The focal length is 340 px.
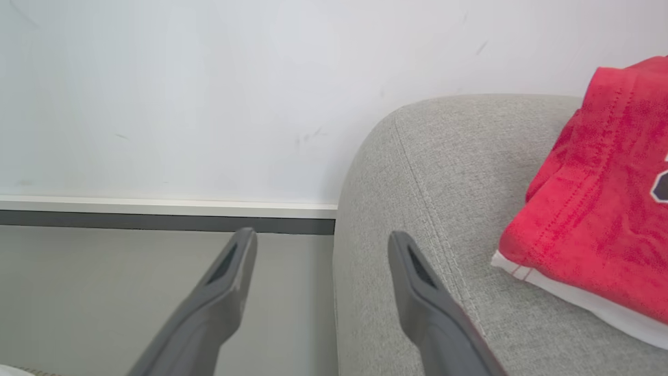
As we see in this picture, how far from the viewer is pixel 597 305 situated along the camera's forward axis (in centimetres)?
13.3

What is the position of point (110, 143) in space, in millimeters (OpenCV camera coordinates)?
(-350, -69, 514)

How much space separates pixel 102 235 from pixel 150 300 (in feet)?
0.622

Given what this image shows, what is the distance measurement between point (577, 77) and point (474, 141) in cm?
35.1

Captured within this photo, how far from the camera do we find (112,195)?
0.572 meters

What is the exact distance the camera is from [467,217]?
19.9cm

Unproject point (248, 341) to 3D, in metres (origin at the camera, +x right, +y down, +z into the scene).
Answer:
(-0.126, 0.223, 0.462)

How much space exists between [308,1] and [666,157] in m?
0.390

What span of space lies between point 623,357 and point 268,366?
1.368 feet

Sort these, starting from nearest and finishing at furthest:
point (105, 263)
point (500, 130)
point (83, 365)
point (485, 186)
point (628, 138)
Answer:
point (628, 138) → point (485, 186) → point (500, 130) → point (83, 365) → point (105, 263)

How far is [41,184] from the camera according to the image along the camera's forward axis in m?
0.549

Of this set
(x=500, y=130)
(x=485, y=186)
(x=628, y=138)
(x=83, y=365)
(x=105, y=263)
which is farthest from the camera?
(x=105, y=263)

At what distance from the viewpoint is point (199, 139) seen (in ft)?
1.701

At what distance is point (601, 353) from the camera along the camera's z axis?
125mm

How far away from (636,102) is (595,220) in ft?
0.196

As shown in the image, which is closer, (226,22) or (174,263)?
(226,22)

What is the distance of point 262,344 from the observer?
0.462m

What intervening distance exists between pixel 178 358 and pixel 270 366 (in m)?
0.436

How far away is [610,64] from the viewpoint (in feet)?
1.549

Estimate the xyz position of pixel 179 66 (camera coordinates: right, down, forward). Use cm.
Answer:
(-20.7, -16.1, 45.3)

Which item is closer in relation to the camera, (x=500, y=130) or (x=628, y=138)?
(x=628, y=138)

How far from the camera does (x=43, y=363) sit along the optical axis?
0.404 metres

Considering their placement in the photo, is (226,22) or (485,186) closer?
(485,186)
